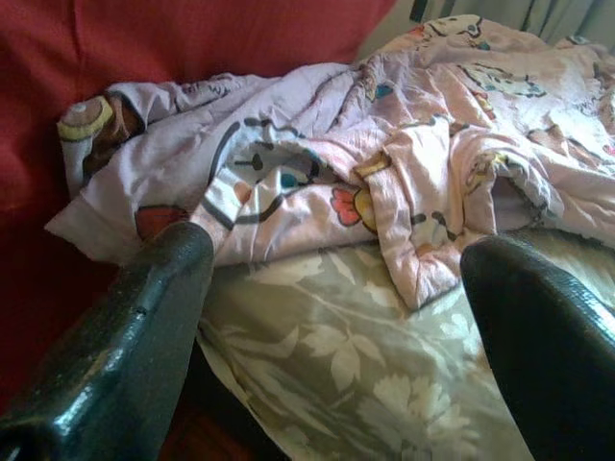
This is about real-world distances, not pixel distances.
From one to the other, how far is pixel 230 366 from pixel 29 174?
0.32 metres

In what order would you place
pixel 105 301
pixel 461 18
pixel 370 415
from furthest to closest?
pixel 461 18 → pixel 370 415 → pixel 105 301

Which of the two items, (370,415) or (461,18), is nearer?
(370,415)

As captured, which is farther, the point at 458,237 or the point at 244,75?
the point at 244,75

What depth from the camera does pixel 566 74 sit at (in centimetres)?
99.2

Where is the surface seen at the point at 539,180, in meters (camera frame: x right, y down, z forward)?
(0.287, -0.065, 0.488)

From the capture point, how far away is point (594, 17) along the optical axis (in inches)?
50.19

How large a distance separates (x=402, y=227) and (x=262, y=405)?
0.28 m

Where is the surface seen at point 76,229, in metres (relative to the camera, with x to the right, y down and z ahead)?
(-0.245, -0.003, 0.409)

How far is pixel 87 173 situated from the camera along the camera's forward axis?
43.7 centimetres

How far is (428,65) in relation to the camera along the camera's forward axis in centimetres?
90.5

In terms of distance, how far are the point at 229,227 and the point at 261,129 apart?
0.17 meters

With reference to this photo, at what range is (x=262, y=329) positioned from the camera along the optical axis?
1.395ft

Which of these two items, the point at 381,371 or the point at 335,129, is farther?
the point at 335,129

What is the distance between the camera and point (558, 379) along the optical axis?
0.07 m

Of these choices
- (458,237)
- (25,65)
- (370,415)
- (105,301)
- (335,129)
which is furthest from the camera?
(335,129)

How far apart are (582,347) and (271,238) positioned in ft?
1.20

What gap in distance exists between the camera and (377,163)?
0.48 m

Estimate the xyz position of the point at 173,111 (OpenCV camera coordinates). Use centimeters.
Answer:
(-16.6, -14.5, 47.3)

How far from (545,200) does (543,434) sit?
1.654 ft

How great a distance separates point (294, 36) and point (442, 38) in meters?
0.67

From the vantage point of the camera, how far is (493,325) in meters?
0.09

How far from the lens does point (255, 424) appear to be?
55.9cm
